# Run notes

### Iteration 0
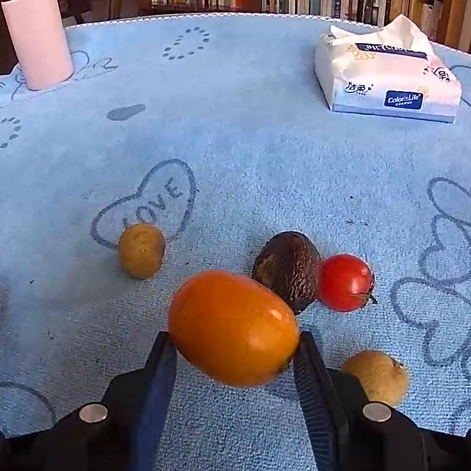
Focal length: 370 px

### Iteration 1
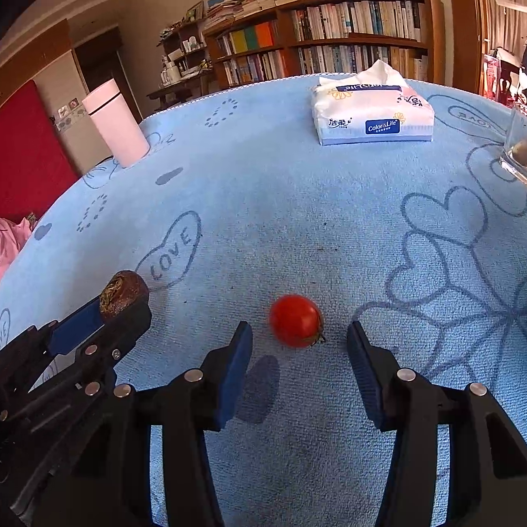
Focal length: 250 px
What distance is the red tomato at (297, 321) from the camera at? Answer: Looks like 11.4 cm.
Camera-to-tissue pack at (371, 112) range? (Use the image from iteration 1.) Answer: The tissue pack at (371, 112) sits about 20.0 cm away.
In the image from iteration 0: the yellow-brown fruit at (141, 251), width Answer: The yellow-brown fruit at (141, 251): about 2.4 cm.
